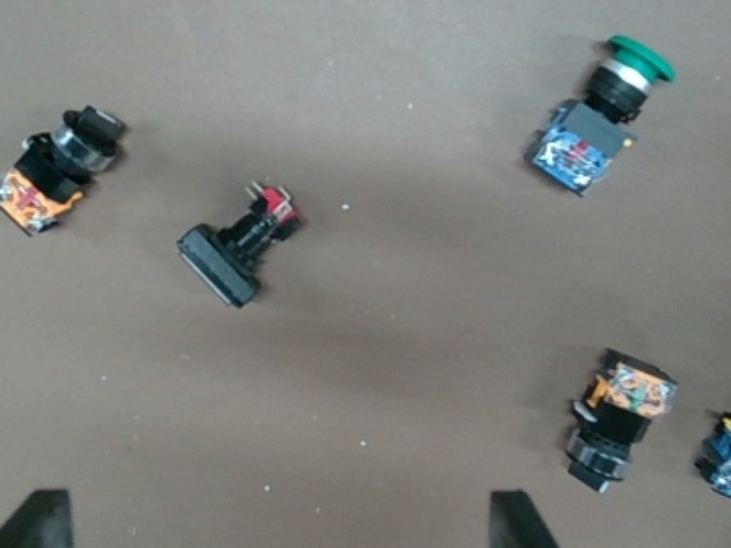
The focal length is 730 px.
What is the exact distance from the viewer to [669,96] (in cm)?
39.5

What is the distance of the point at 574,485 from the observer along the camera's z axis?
0.449 metres

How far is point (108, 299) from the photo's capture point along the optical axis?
427 millimetres

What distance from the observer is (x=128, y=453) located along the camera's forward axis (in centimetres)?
45.1

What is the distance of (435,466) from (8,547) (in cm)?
35.0

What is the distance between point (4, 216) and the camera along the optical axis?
0.416 metres

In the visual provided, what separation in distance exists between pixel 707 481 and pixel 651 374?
79 mm

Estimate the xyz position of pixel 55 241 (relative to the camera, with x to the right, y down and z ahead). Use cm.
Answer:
(-18.3, -1.9, 41.9)

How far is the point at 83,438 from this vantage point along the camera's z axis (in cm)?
45.0

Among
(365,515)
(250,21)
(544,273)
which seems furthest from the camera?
(365,515)

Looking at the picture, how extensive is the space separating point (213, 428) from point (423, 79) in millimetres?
243

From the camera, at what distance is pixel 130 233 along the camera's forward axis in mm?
418

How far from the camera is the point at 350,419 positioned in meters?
0.442

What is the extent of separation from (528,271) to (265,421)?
180 millimetres

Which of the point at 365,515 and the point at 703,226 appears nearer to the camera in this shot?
the point at 703,226

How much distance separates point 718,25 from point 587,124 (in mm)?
92

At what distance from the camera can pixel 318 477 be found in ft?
1.484

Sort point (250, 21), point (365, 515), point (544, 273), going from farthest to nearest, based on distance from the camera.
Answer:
point (365, 515), point (544, 273), point (250, 21)

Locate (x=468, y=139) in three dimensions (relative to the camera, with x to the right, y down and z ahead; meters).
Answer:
(0.056, -0.074, 0.402)

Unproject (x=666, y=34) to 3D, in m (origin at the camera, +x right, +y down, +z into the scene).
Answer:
(0.158, -0.127, 0.387)

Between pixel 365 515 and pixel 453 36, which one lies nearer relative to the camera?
pixel 453 36

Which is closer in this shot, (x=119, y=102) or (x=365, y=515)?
(x=119, y=102)

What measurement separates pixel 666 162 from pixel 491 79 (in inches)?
4.17
